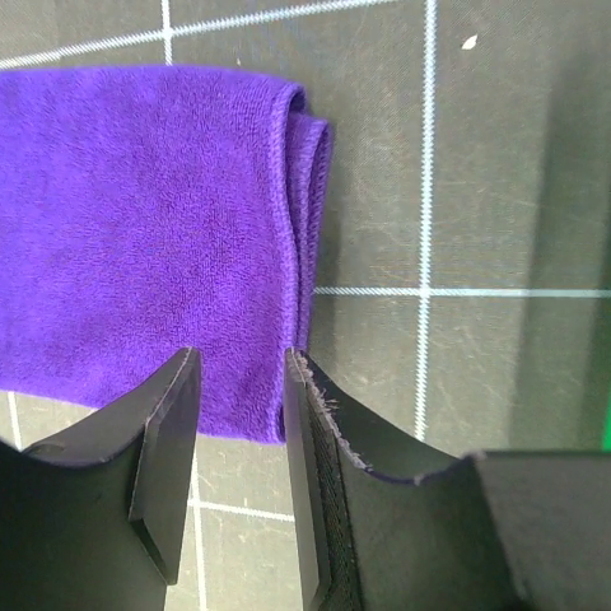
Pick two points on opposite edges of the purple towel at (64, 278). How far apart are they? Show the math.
Actual size ≈ 14.9 cm
Edge pixels: (50, 396), (91, 69)
Size in the image = √((91 - 50)² + (396 - 69)²) = 330 px
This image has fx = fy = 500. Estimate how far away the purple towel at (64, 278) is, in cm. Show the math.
Distance from the camera = focal length × actual size / size in the image = 500 × 14.9 / 330 = 22.6 cm
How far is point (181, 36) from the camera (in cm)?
20.6
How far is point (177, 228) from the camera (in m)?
0.205
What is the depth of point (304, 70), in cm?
19.3
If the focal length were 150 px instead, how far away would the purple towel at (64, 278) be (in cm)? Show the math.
Distance from the camera = focal length × actual size / size in the image = 150 × 14.9 / 330 = 6.8 cm
